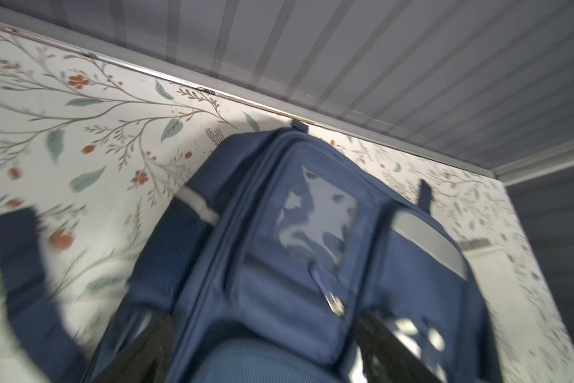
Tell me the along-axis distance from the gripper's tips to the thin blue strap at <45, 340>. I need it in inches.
About 1.4 inches.

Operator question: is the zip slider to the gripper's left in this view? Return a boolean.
False

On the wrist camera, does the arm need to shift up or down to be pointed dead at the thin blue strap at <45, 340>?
Down.

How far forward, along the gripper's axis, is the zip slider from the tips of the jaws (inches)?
About 3.5 inches.

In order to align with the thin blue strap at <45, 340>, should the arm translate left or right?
Left.

